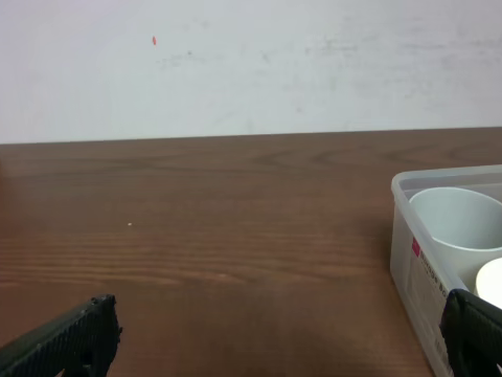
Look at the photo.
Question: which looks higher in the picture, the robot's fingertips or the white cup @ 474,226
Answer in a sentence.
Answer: The white cup @ 474,226 is higher in the picture.

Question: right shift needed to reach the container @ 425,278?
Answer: yes

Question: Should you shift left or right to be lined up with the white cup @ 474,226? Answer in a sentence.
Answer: Relative to the gripper, the white cup @ 474,226 is on the right.

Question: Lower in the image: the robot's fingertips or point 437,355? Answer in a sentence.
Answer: In the image, point 437,355 appears lower than the robot's fingertips.

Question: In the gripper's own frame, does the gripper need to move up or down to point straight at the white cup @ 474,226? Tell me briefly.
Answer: It's down in the gripper's frame.

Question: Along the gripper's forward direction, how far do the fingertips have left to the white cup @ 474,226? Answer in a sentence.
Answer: The approach depth from the fingertips to the white cup @ 474,226 is about 163 millimeters.

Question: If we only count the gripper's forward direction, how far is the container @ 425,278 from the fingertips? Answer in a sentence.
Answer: In the pointing direction, the distance still to close between the jaws and the container @ 425,278 is 102 millimeters.

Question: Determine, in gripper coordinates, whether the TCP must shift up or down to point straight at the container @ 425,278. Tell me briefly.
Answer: The gripper should go down.

